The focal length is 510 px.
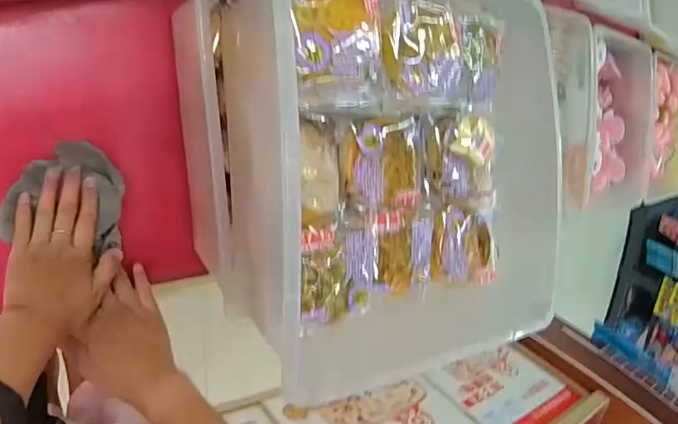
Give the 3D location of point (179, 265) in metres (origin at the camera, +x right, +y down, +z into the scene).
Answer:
(-0.168, 0.057, 0.516)

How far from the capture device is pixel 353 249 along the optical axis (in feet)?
1.261

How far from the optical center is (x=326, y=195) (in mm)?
388

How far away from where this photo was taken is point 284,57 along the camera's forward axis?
0.920 ft

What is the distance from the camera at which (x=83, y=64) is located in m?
0.419

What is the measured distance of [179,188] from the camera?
0.494 metres

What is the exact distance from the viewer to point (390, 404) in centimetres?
149.5

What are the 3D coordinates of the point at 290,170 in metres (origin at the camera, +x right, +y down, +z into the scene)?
(-0.027, -0.023, 0.289)

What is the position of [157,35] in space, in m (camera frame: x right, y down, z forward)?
(-0.162, -0.173, 0.449)

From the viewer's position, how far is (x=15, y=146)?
1.313ft

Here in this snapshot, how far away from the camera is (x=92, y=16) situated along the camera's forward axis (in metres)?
0.410

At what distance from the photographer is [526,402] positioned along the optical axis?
1.515m
